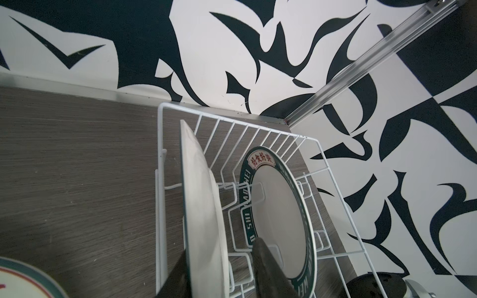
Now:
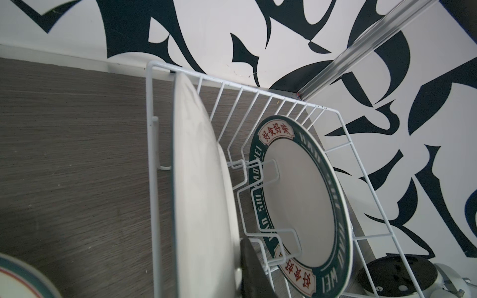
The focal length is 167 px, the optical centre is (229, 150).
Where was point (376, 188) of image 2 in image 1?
[355, 209]
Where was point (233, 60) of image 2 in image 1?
[227, 92]
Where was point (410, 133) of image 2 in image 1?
[381, 160]
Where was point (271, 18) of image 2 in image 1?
[260, 61]
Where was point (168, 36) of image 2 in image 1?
[172, 72]
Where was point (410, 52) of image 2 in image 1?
[377, 91]
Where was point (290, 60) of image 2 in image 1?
[278, 92]
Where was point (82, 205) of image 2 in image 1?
[90, 221]
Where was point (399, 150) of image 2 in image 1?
[373, 175]
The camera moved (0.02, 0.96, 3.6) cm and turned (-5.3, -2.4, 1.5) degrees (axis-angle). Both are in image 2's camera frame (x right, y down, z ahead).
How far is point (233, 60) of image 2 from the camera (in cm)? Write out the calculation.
In image 1: (227, 92)
Lens distortion: small, but non-square pixels can throw off triangulation
Estimated depth ≈ 35.5 cm
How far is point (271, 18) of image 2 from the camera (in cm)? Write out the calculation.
In image 1: (260, 61)
Lens distortion: small, but non-square pixels can throw off triangulation
Estimated depth ≈ 30.0 cm
